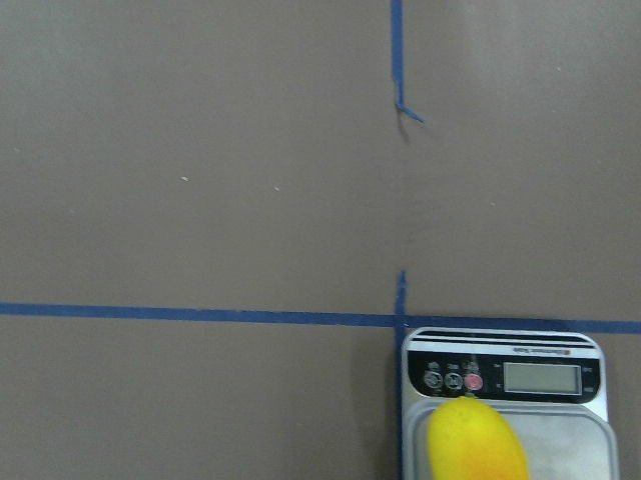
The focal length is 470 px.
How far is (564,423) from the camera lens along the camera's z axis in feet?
1.085

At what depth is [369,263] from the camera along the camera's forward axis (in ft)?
1.235

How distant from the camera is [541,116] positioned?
15.02 inches

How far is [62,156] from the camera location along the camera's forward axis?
1.302 feet

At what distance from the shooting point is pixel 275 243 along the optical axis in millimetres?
383

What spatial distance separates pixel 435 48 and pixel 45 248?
1.219ft

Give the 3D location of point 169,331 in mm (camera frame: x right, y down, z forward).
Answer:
(-124, 73, 383)

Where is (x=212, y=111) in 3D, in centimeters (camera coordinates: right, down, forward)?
(-9.2, -11.2, 39.7)

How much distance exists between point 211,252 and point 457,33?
0.275 metres

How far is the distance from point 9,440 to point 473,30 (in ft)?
1.702

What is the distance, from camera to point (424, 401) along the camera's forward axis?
13.21 inches

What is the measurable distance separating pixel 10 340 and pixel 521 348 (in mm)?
415

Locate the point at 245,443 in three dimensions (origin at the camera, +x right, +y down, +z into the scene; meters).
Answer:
(-0.060, 0.160, 0.369)

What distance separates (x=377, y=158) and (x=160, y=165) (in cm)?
18.2

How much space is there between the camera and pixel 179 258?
0.387 meters

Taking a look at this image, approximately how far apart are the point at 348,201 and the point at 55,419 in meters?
0.304

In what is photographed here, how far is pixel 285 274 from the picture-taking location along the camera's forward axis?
1.246 ft

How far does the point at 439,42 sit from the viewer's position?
39.0cm
